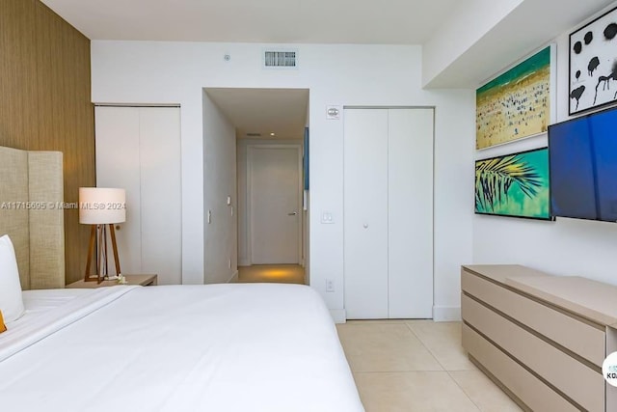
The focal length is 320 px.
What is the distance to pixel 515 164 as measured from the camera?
8.00ft

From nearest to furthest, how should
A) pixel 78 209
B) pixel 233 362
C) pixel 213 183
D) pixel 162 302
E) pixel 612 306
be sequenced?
pixel 233 362 → pixel 612 306 → pixel 162 302 → pixel 78 209 → pixel 213 183

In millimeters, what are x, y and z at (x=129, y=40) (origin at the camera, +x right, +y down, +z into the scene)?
(-1694, -1570, 2992)

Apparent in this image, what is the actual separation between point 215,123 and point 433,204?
2.54 m

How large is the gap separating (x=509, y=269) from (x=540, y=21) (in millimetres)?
1608

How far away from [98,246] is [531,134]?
3.51m

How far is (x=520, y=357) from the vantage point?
5.91ft

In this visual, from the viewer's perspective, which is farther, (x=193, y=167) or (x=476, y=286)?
(x=193, y=167)

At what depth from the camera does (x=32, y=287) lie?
85.7 inches

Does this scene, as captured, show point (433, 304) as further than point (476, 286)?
Yes

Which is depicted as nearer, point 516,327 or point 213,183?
point 516,327

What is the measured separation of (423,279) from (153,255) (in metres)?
2.74

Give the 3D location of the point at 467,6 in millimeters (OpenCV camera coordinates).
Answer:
(1155, -1453, 2301)

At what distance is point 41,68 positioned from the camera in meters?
2.40

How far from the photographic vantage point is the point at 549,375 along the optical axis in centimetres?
158

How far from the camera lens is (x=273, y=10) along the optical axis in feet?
8.30

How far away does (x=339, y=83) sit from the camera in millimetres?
3131

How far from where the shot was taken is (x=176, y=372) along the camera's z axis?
99 cm

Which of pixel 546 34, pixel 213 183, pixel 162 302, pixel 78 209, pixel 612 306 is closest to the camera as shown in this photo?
pixel 612 306

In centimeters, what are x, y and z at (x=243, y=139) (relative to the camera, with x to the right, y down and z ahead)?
(-119, -122, 579)

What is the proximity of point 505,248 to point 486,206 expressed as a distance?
410mm

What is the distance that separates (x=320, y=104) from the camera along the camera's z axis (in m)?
3.13

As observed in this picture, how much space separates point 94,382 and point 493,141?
10.2ft
